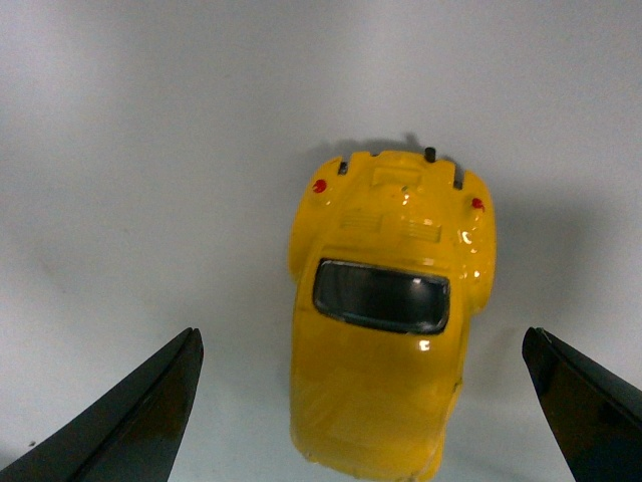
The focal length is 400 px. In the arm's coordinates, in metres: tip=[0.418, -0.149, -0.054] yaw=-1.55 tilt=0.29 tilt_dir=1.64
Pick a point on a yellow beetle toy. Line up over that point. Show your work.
Yellow beetle toy: at (386, 321)
Spot straight below the gripper: (355, 331)
Offset right in the image ≈ 0.008 m
Offset up in the image ≈ 0.020 m
Image right, in the arm's axes = (cos(yaw), sin(yaw)) = (cos(-1.55), sin(-1.55)) = (0.021, -1.000)
Image up, in the arm's axes = (-sin(yaw), cos(yaw)) = (1.000, 0.021)
Move = offset right · image right + offset up · image up = 0.008 · (0.021, -1.000) + 0.020 · (1.000, 0.021) = (0.020, -0.008) m
New position = tip + move = (0.418, -0.149) + (0.020, -0.008) = (0.438, -0.157) m
Length of the move = √(0.020² + (-0.008)²) = 0.022 m
Already lined up (within 0.02 m)? 0.022 ≥ 0.02, so no
